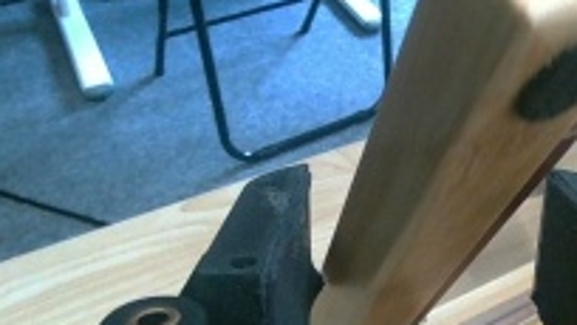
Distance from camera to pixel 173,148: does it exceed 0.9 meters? yep
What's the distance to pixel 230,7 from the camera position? approximately 1.73 meters
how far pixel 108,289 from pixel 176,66 approximately 1.24 meters
